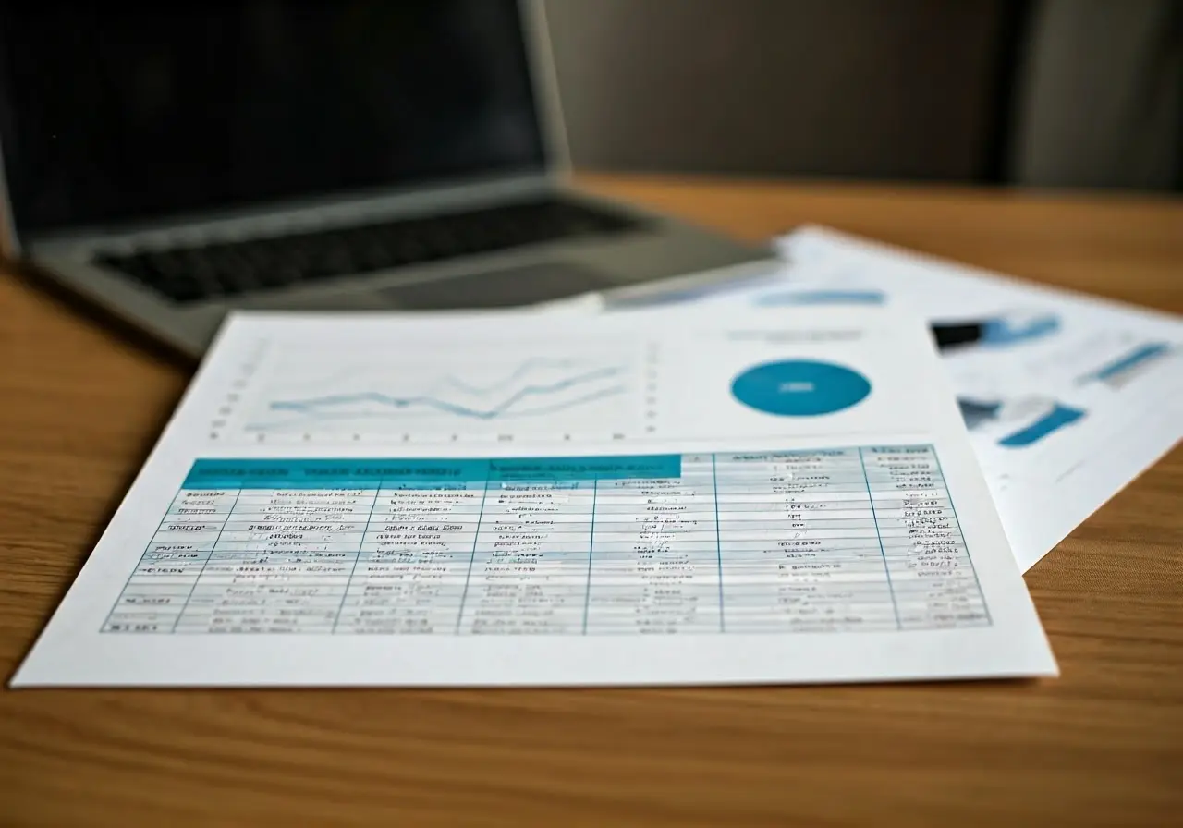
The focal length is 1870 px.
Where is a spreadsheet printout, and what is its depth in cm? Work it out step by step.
Pixel: (553, 507)
Endpoints: (113, 522), (985, 501)
Size in pixels = √((985 − 113)² + (522 − 501)²) = 872 px
True size ≈ 29.0 cm
Distance from the camera = focal length × true size ÷ size in pixels = 1870 × 29.0 ÷ 872 = 62.2 cm
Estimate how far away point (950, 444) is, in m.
0.656
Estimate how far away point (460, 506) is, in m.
0.629
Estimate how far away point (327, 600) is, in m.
0.581
